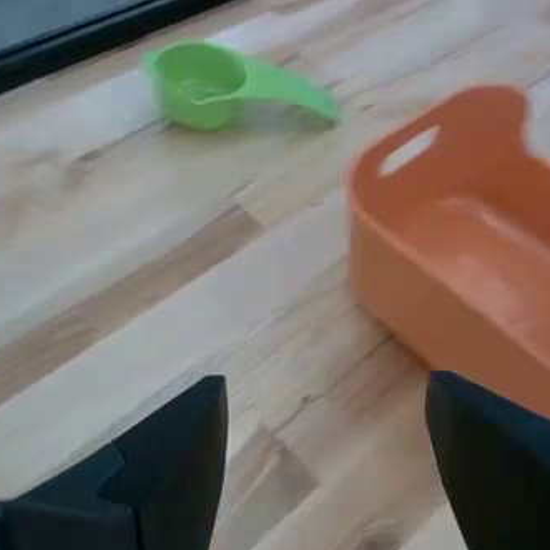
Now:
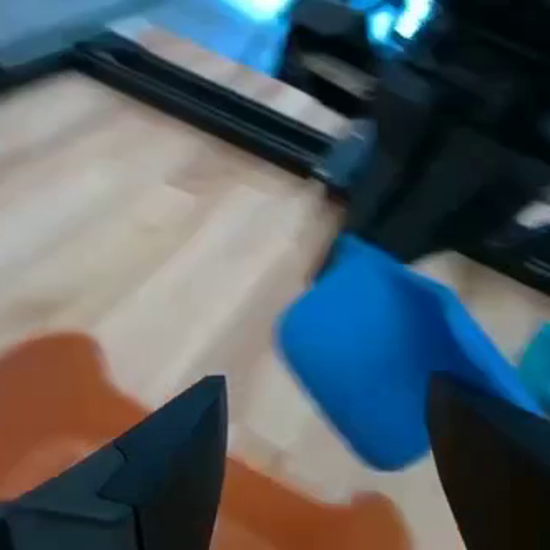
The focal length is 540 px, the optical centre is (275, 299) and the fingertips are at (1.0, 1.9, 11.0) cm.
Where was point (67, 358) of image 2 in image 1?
[498, 111]
